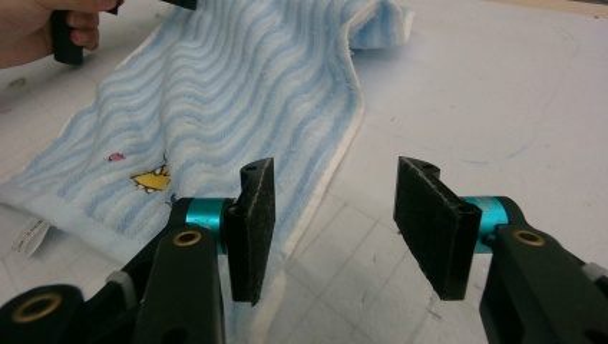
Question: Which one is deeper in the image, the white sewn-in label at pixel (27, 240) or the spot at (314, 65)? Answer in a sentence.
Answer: When the spot at (314, 65) and the white sewn-in label at pixel (27, 240) are compared by camera distance, the farther is the spot at (314, 65).

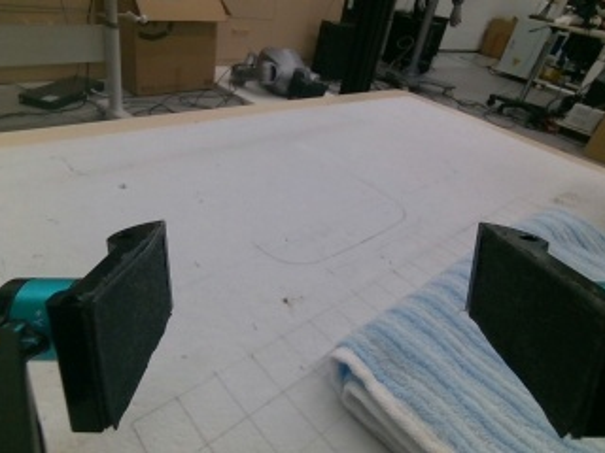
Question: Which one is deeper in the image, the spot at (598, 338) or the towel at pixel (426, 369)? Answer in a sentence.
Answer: When the towel at pixel (426, 369) and the spot at (598, 338) are compared by camera distance, the farther is the towel at pixel (426, 369).

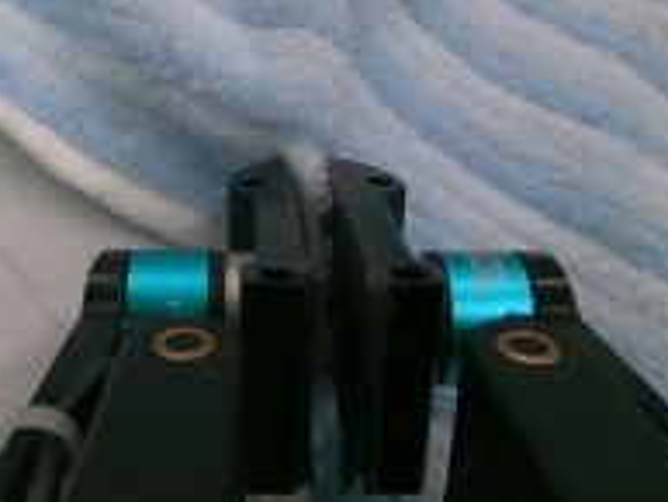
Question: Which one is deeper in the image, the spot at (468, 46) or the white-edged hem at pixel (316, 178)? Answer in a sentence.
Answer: When the white-edged hem at pixel (316, 178) and the spot at (468, 46) are compared by camera distance, the farther is the spot at (468, 46).

